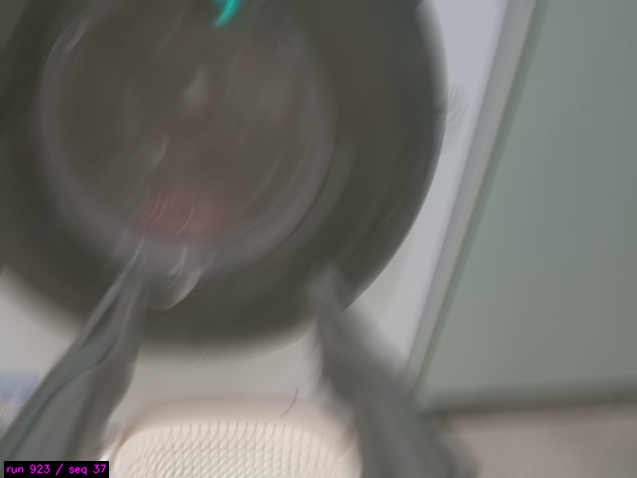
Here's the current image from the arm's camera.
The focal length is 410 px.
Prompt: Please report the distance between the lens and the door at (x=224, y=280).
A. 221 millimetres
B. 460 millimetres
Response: B. 460 millimetres

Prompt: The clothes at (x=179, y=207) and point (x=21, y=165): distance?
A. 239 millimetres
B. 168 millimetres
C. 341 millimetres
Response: B. 168 millimetres

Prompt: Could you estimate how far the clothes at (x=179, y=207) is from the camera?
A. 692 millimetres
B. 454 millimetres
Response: B. 454 millimetres

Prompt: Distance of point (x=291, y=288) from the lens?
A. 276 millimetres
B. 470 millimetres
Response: B. 470 millimetres

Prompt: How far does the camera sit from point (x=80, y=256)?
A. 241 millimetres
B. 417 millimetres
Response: B. 417 millimetres

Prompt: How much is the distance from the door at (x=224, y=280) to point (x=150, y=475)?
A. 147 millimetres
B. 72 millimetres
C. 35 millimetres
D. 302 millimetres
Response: D. 302 millimetres

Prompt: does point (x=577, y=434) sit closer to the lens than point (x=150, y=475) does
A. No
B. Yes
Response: A. No

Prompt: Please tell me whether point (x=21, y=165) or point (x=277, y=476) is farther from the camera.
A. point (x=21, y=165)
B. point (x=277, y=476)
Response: B. point (x=277, y=476)

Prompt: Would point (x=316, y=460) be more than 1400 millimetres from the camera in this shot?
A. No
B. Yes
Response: A. No

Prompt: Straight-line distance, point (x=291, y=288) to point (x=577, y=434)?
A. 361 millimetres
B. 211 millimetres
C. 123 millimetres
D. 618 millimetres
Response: D. 618 millimetres

